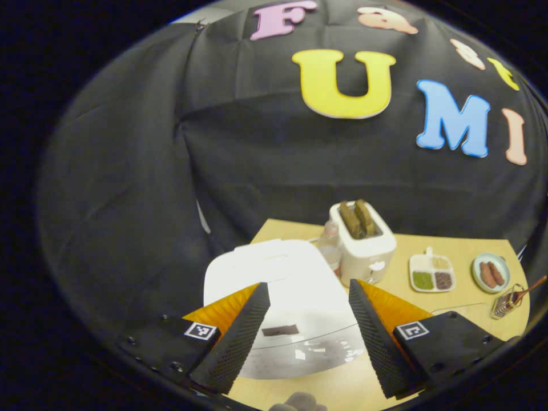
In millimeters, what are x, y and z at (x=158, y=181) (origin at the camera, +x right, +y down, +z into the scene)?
(-482, -111, 635)

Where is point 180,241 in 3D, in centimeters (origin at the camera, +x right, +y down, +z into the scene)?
(-44.3, 18.5, 76.0)

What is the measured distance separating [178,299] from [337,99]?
1.18m

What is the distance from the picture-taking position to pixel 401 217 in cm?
62.1

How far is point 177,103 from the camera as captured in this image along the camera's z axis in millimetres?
604

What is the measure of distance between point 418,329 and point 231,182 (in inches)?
31.89

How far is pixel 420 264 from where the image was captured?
41.9 cm

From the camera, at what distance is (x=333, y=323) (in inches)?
8.76

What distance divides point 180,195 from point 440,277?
1059 millimetres

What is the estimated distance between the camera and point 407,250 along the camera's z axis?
0.51 m

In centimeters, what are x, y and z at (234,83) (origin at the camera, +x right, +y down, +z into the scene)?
(-18.0, -52.8, 54.2)

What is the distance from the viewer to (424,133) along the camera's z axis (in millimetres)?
416

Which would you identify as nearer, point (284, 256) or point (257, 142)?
point (284, 256)

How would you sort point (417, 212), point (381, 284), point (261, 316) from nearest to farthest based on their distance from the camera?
point (261, 316) → point (381, 284) → point (417, 212)

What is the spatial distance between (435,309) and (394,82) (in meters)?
0.82

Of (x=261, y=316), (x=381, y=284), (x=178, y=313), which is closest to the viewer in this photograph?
(x=261, y=316)

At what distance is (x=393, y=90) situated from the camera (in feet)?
1.27

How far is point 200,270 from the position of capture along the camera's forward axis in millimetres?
858

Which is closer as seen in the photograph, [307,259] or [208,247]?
[307,259]

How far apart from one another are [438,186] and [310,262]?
610mm

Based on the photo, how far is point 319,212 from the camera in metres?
0.74

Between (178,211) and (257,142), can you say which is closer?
(257,142)

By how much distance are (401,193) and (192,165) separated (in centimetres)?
92.1
